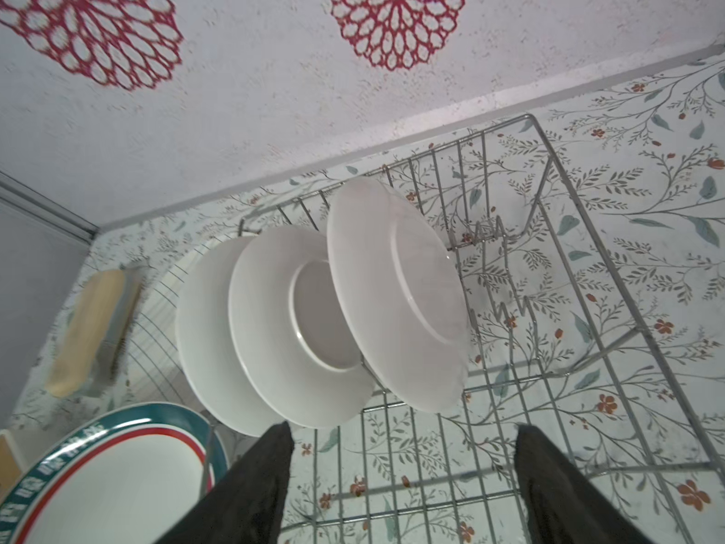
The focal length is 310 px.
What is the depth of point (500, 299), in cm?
34.6
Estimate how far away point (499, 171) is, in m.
0.425
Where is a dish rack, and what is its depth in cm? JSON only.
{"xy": [455, 490], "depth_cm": 27.8}
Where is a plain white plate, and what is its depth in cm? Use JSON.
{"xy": [296, 347], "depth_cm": 23.8}
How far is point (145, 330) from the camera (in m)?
0.458
